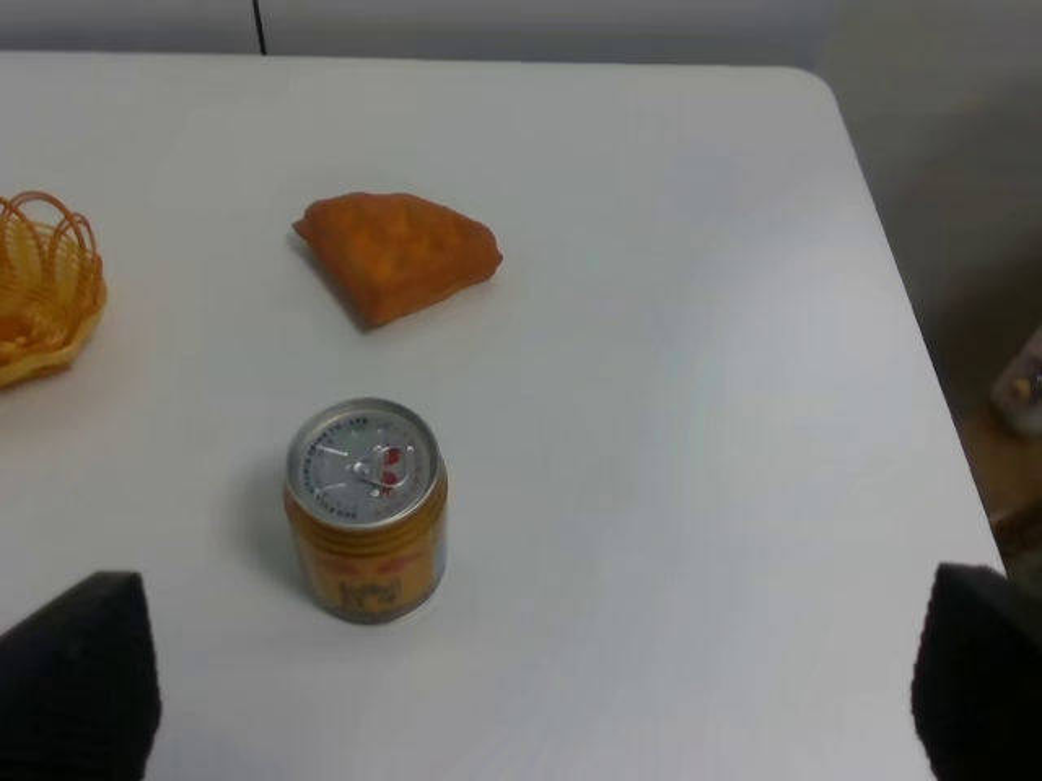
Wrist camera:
How wide is the can @ x=367, y=510 where the fingers would close on it?
A) 6.1 cm
B) 2.9 cm
A) 6.1 cm
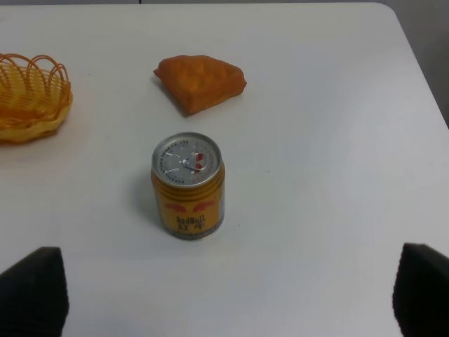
How wide is the bakery @ x=200, y=82 where the fingers would close on it?
A) 32.5 cm
B) 16.6 cm
C) 63.4 cm
D) 8.5 cm
D) 8.5 cm
